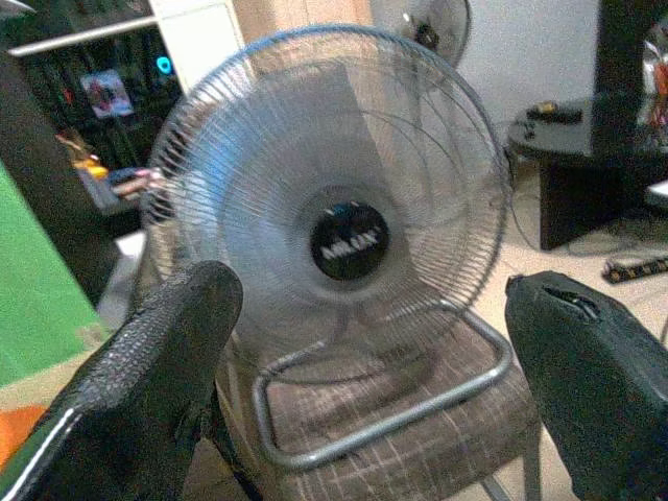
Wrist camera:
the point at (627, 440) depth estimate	6cm.
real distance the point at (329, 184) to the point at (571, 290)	37cm.
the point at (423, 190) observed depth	48cm.
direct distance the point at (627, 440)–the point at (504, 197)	47cm.
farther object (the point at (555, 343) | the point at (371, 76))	The point at (371, 76).
